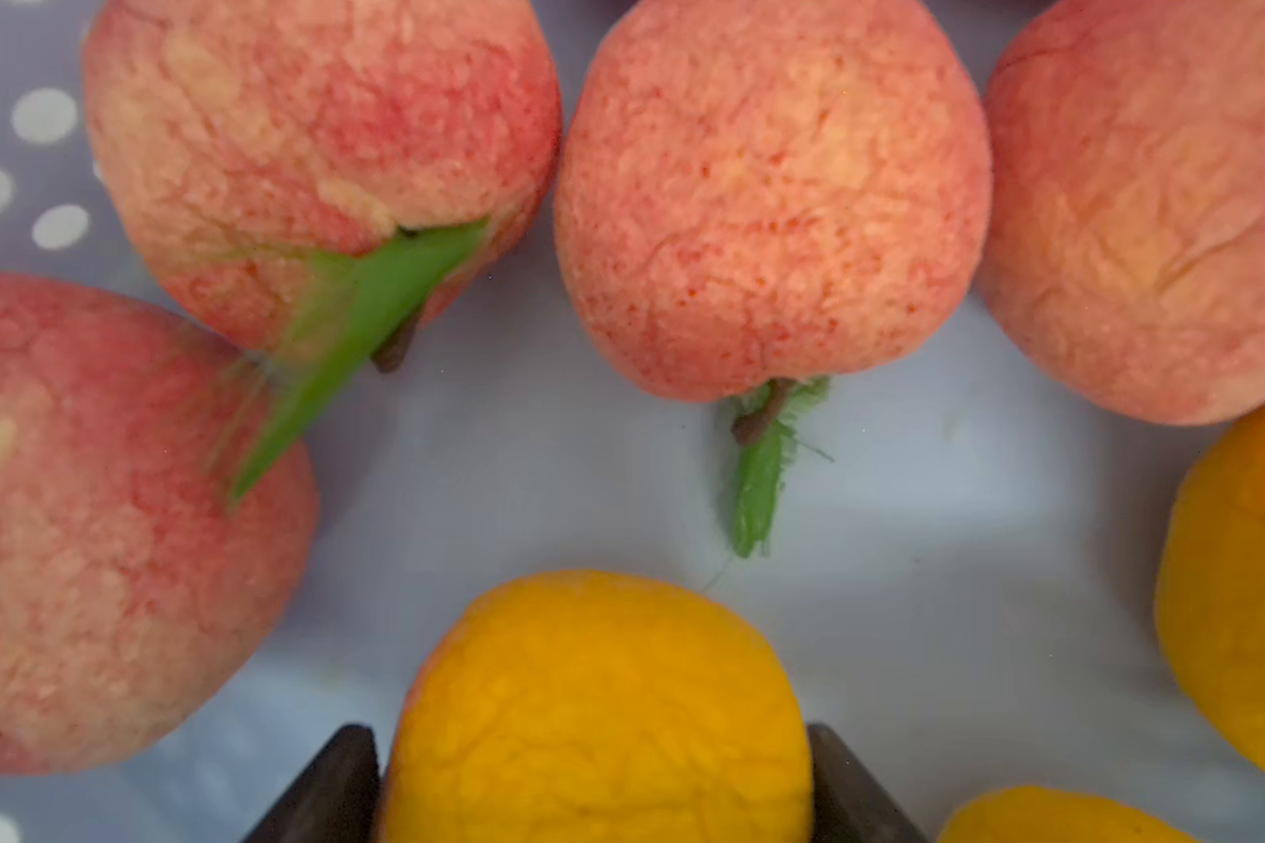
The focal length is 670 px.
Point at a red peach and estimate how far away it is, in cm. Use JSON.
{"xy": [1260, 119], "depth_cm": 7.2}
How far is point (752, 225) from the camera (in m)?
0.073
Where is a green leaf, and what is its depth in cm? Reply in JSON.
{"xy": [371, 288], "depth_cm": 8.2}
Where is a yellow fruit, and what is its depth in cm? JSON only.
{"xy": [595, 802], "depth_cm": 7.1}
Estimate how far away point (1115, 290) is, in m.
0.082
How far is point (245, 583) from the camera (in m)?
0.085
